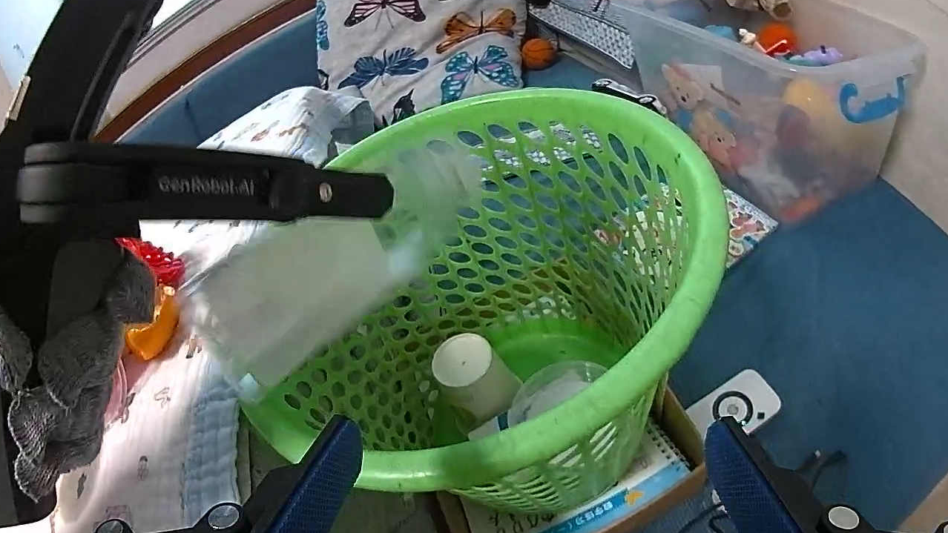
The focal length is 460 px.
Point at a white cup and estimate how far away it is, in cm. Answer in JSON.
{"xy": [473, 377], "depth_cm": 32.8}
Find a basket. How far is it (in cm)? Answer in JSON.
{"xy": [593, 240], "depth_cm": 34.9}
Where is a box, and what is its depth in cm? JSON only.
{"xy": [790, 136], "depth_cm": 46.3}
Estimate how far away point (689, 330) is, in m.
0.15
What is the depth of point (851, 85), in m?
0.37
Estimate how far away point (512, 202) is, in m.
0.35
